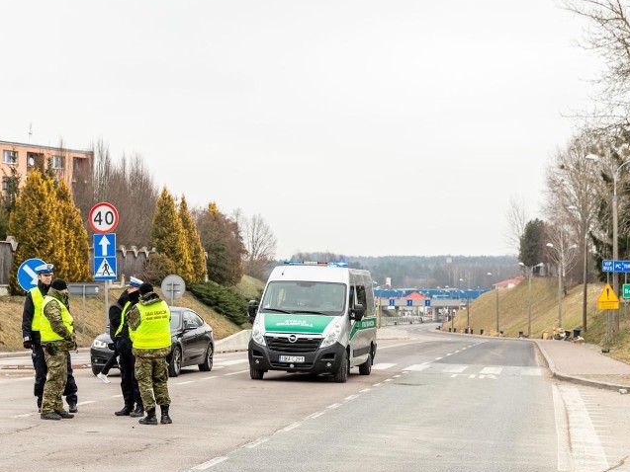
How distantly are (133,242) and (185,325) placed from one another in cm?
5372

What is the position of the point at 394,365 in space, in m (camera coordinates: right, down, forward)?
(2.22, 3.66, 30.20)

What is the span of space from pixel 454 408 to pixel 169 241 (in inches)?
2100

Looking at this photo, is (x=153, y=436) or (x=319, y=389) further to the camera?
(x=319, y=389)

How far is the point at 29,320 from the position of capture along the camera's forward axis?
45.4ft

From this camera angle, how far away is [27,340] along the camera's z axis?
13727 millimetres

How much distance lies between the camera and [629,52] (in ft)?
125

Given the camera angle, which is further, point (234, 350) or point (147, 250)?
point (147, 250)

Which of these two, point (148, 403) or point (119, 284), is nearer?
point (148, 403)

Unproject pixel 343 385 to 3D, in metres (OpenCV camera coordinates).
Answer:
(0.56, 2.95, 21.15)

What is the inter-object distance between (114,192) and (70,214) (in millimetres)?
24961

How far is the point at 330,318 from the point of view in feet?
70.3

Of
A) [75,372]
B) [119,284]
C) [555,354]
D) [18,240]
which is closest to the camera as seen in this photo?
[75,372]

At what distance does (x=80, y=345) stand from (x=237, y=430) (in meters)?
29.5

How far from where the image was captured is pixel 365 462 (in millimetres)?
10335

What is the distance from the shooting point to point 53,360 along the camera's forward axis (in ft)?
44.7

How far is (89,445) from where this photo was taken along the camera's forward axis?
11248 millimetres

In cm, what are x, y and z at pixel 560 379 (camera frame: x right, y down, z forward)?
(574, 337, 2507)

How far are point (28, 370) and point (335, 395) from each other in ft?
29.2

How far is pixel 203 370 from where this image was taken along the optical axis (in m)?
25.0

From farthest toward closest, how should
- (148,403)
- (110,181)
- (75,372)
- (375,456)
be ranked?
(110,181) → (75,372) → (148,403) → (375,456)

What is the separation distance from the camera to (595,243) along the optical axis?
65.4 m

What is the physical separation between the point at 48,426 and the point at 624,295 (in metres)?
25.7
